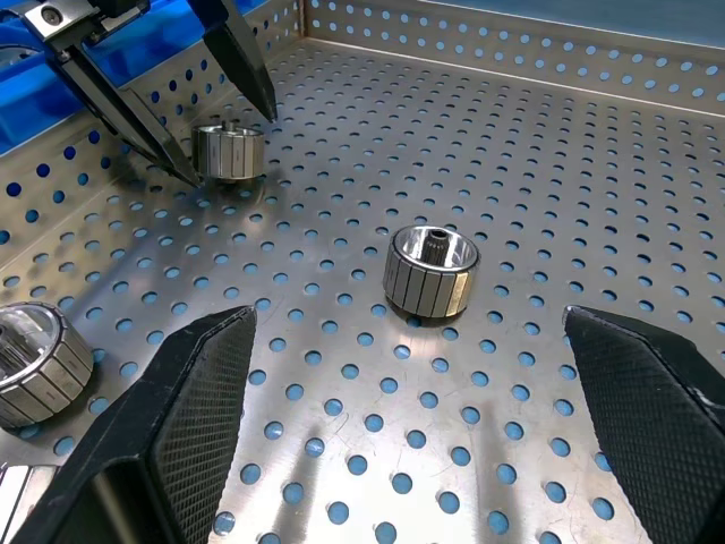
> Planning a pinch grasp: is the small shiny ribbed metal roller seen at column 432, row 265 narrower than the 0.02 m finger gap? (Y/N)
N
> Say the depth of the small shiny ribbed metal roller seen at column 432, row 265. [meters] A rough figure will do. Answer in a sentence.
By my estimate, the small shiny ribbed metal roller seen at column 432, row 265 is 0.17 m from the camera.
